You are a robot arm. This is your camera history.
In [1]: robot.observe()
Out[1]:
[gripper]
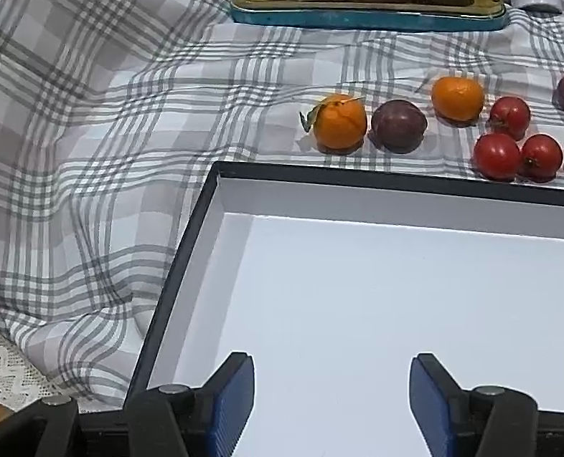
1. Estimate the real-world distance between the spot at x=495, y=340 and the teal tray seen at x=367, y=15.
Around 37.3 centimetres.
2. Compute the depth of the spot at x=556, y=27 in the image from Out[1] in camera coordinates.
Looks like 52.6 centimetres.
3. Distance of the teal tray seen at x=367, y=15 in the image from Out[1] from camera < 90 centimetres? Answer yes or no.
Yes.
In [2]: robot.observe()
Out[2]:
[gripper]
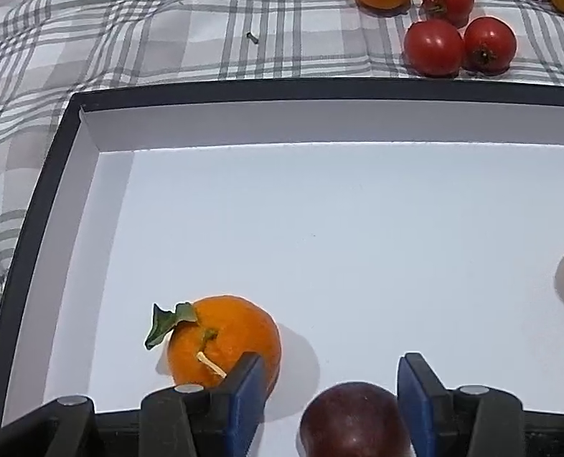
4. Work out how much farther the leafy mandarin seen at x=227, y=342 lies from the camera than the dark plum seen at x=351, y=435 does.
Something like 3.2 centimetres.
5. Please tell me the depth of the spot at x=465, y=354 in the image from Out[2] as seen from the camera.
Roughly 20.6 centimetres from the viewpoint.
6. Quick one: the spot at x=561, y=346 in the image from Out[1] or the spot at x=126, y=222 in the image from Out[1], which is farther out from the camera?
The spot at x=126, y=222 in the image from Out[1] sits farther back.
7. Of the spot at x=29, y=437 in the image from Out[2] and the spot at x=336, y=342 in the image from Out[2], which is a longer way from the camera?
That would be the spot at x=336, y=342 in the image from Out[2].
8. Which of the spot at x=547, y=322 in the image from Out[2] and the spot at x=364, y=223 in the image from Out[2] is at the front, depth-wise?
It's the spot at x=547, y=322 in the image from Out[2].
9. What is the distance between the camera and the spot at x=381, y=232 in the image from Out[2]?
The depth is 24.0 centimetres.
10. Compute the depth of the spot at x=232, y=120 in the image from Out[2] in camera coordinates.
Somewhere near 25.8 centimetres.
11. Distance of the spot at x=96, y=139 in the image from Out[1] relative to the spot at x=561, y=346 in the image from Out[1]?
Roughly 39.0 centimetres.
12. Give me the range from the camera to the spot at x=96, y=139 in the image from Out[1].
The spot at x=96, y=139 in the image from Out[1] sits about 44.0 centimetres away.
